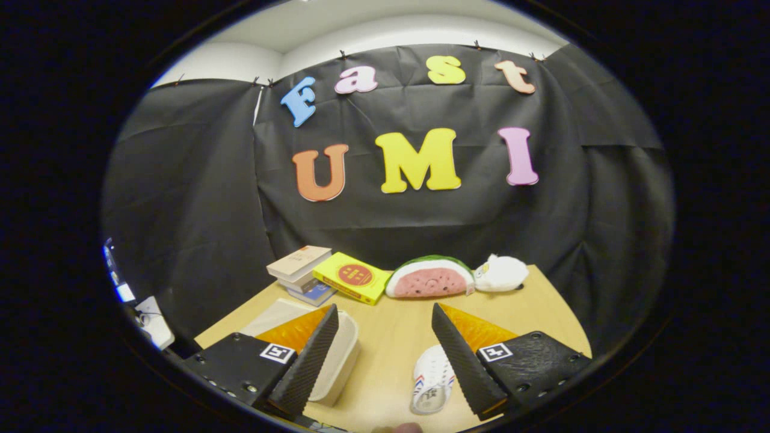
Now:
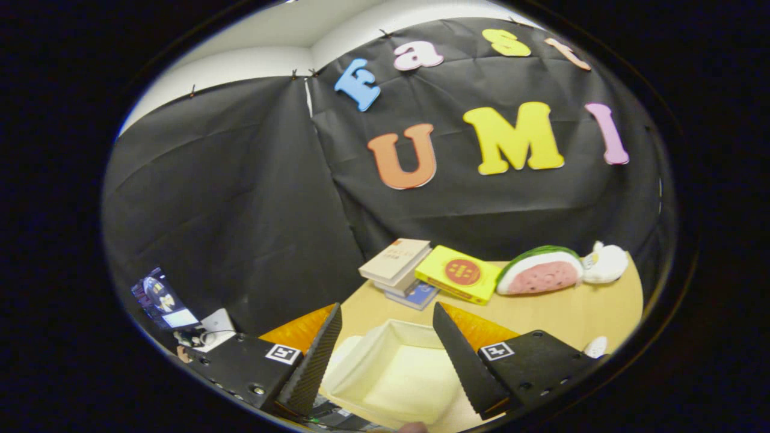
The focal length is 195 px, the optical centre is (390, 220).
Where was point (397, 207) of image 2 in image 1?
[308, 217]
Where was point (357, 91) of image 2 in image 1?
[297, 108]
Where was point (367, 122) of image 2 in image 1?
[297, 137]
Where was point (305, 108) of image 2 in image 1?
[251, 116]
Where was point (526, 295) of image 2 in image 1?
[414, 298]
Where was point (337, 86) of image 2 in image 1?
[283, 100]
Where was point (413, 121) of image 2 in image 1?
[334, 141]
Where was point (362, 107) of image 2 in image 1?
[296, 123]
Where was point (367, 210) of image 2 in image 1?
[282, 218]
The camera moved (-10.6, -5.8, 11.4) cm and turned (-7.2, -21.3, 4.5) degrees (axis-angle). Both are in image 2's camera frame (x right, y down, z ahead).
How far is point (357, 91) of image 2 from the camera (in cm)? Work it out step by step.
In image 1: (297, 108)
Lens distortion: too large to triangulate
Estimated depth: about 83.8 cm
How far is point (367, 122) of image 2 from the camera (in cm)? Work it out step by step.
In image 1: (297, 137)
Lens distortion: too large to triangulate
Estimated depth: about 92.1 cm
